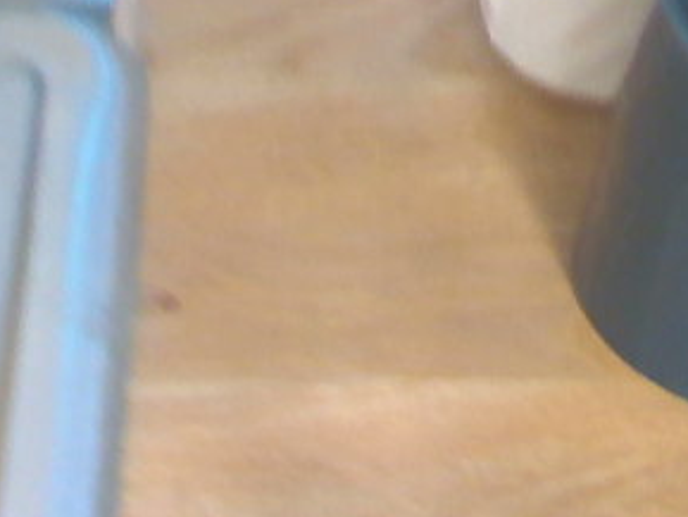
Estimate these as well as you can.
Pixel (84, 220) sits 13.4 in from the camera.
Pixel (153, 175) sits 14.0 in from the camera.
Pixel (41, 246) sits 13.2 in from the camera.
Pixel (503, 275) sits 13.6 in from the camera.
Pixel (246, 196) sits 13.9 in from the camera.
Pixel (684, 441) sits 12.6 in from the camera.
